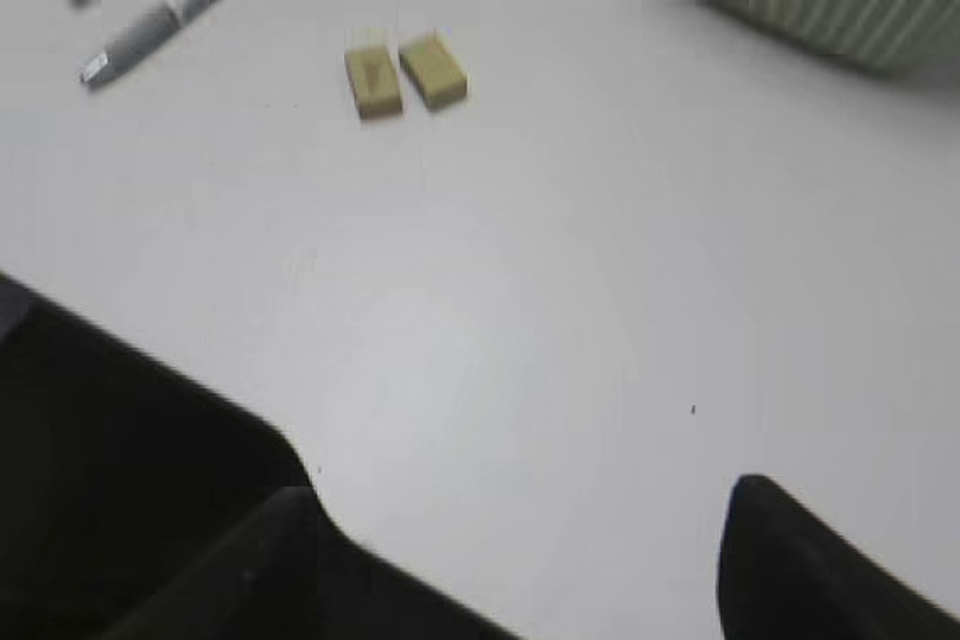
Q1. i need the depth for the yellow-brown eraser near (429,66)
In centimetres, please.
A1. Roughly 40.5 centimetres

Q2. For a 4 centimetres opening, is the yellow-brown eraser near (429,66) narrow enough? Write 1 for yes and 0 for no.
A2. 1

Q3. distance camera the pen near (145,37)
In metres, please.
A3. Roughly 0.401 metres

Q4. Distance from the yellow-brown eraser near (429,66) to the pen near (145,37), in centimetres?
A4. Roughly 13.6 centimetres

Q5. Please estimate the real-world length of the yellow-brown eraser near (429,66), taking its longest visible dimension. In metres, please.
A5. Roughly 0.035 metres

